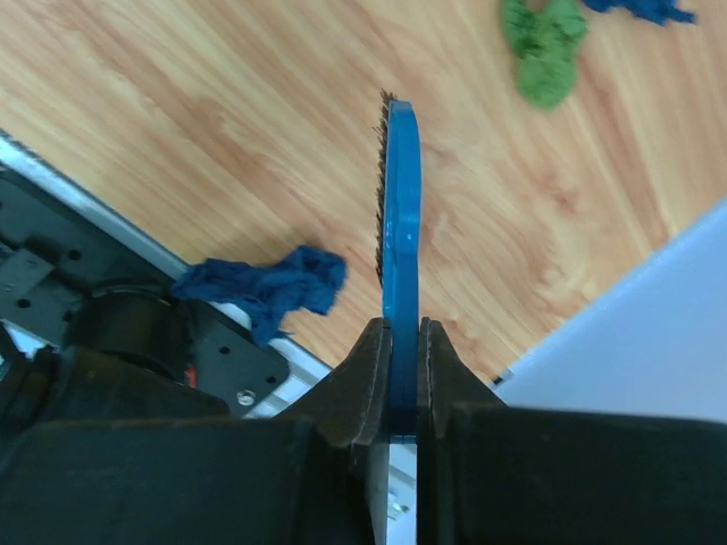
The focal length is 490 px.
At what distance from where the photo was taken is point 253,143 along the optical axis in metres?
0.266

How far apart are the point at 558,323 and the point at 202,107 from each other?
30.4cm

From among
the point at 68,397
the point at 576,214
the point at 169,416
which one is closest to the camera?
the point at 68,397

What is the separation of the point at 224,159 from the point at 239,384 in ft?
0.511

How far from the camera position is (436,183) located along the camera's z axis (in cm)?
30.1

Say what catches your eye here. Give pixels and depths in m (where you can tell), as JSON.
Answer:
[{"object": "green scrap", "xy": [544, 47], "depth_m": 0.243}, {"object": "blue bristle brush", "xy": [400, 204]}]

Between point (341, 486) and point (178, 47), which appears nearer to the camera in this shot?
point (341, 486)

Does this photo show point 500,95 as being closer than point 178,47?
No

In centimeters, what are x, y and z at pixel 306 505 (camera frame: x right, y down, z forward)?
(-0.4, 1.8, 3.9)

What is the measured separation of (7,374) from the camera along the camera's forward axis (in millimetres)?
181

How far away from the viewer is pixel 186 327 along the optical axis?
295 millimetres

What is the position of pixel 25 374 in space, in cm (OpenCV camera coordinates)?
(-12.0, 3.6, 18.2)

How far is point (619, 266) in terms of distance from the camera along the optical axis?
0.371 m

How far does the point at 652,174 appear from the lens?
0.333m

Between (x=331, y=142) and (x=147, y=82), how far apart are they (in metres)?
0.094

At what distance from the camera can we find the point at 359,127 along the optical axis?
0.895 feet

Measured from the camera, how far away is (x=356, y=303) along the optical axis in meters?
0.335

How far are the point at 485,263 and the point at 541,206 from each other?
0.055m
